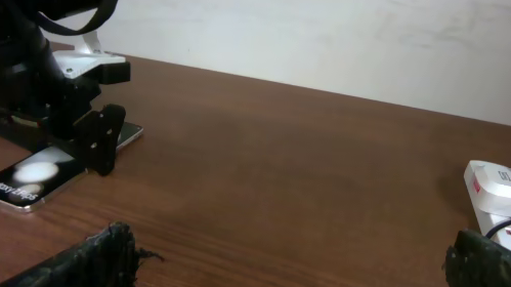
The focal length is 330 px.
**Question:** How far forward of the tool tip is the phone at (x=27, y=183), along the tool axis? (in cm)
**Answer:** 20.6 cm

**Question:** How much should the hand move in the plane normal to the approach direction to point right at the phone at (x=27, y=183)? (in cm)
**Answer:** Left 27.8 cm and down 12.8 cm

